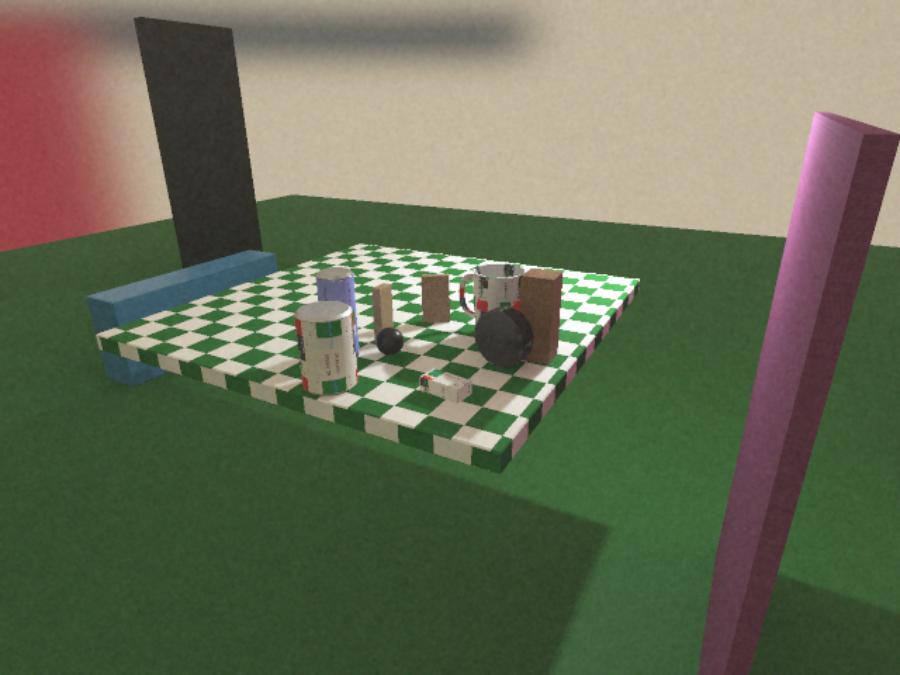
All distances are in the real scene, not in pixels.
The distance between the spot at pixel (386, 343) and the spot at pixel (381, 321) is 5.7 cm.
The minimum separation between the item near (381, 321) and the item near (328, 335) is 10.7 cm.
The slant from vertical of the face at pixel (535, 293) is 0 degrees.
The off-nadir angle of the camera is 67 degrees.
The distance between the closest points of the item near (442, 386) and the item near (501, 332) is 8.6 cm.
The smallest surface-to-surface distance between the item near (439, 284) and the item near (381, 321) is 8.1 cm.
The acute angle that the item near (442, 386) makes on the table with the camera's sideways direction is 37 degrees.
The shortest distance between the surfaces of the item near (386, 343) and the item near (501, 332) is 10.8 cm.
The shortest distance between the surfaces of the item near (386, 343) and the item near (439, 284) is 11.5 cm.
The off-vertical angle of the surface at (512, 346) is 0 degrees.
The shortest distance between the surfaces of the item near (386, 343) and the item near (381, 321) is 1.4 cm.
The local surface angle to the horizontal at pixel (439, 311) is 90 degrees.
